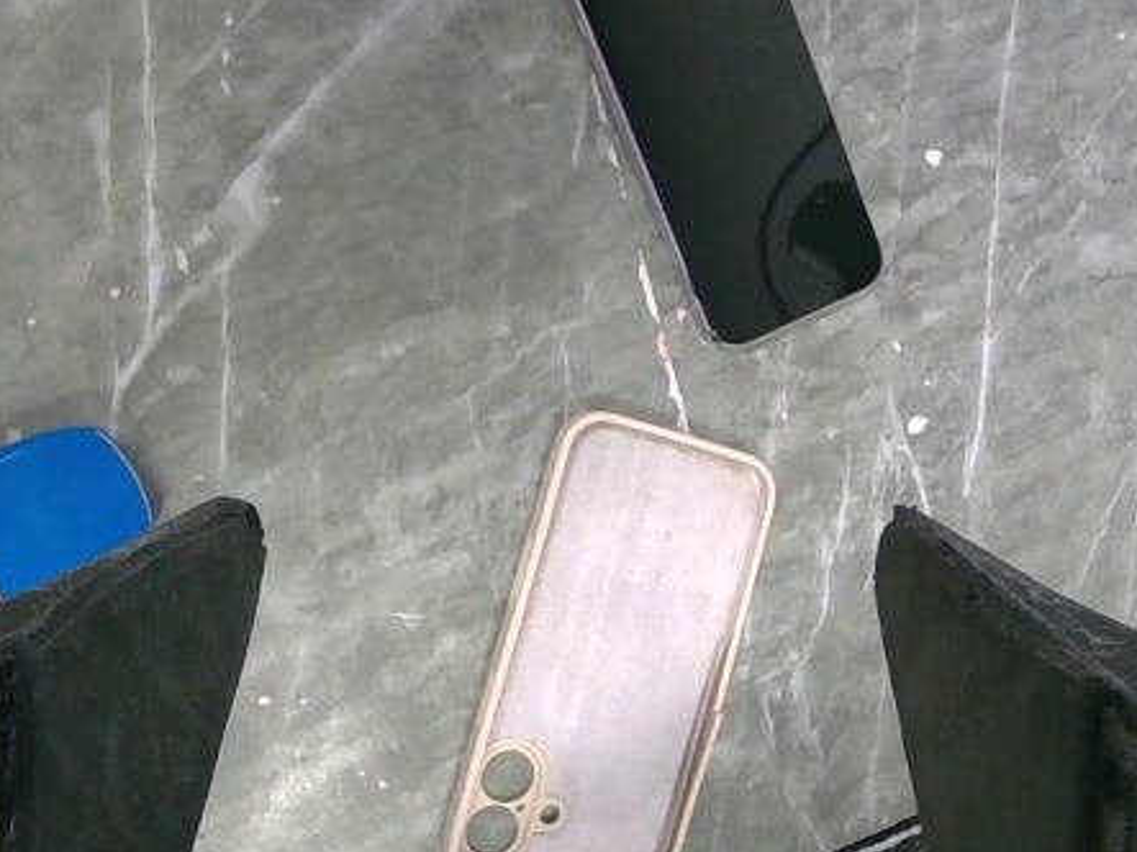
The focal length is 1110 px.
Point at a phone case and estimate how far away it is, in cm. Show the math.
Location: (617, 655)
Edge pixels: (498, 639), (723, 702)
Size in the image = √((723 - 498)² + (702 - 639)²) = 234 px
Actual size ≈ 7.9 cm
Distance = focal length · actual size / size in the image = 1110 · 7.9 / 234 = 37.5 cm
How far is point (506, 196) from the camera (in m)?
0.35
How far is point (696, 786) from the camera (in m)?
0.36
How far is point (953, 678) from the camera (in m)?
0.12
